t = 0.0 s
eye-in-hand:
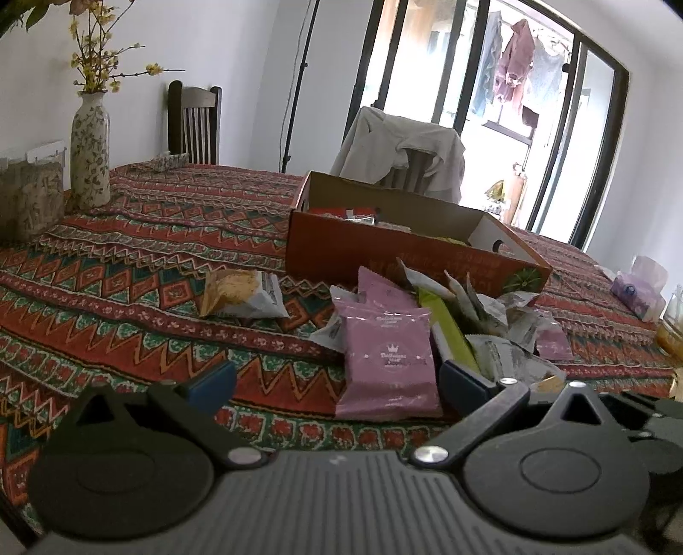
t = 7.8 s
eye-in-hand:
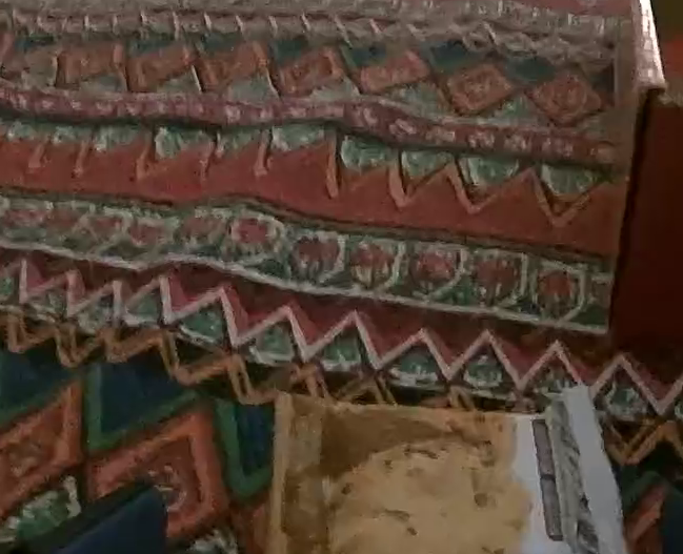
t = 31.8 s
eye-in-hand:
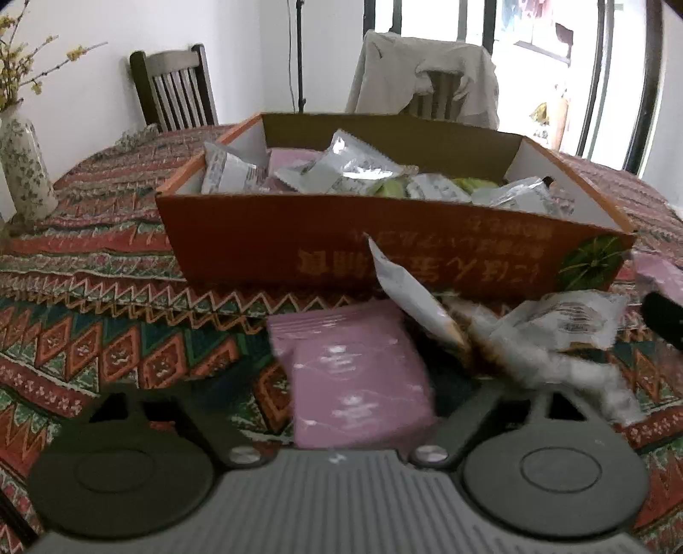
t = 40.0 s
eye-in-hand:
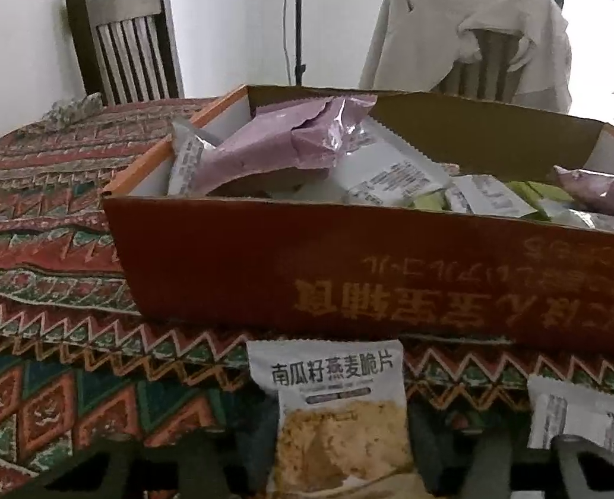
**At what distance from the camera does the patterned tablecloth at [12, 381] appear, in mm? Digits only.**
184

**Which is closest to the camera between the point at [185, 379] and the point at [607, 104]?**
point at [185, 379]

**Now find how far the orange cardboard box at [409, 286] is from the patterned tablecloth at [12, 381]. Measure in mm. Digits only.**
202

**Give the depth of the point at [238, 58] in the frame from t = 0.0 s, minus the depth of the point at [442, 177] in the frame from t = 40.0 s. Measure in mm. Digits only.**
935

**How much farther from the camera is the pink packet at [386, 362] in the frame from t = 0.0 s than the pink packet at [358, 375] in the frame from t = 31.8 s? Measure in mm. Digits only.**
78

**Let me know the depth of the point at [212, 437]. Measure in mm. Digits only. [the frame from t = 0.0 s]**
64

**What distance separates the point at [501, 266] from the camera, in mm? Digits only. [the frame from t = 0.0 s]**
339

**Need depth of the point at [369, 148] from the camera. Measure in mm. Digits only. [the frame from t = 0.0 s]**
1234

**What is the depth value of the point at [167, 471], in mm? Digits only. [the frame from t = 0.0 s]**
48

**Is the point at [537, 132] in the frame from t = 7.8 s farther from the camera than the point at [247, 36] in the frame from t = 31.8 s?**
Nope.

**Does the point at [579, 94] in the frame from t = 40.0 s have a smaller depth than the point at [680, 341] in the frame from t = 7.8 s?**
Nope.

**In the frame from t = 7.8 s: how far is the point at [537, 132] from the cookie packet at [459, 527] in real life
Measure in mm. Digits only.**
188

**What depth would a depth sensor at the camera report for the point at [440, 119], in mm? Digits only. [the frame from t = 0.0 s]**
1927

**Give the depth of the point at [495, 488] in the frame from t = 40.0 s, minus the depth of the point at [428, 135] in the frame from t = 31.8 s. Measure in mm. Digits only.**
-269

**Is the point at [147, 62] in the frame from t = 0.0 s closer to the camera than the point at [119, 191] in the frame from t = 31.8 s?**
Nope.

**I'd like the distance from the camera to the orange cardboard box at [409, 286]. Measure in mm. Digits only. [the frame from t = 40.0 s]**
182

